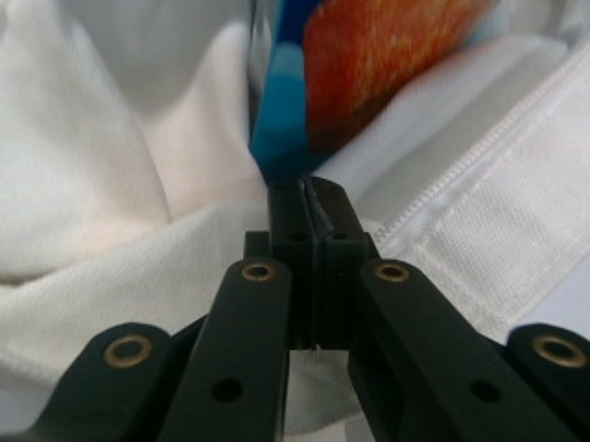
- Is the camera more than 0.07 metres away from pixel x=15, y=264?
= yes
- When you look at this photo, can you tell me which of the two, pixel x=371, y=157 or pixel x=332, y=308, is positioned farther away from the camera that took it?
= pixel x=371, y=157
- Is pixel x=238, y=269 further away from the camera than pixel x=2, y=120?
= no
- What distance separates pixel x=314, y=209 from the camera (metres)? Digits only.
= 0.098
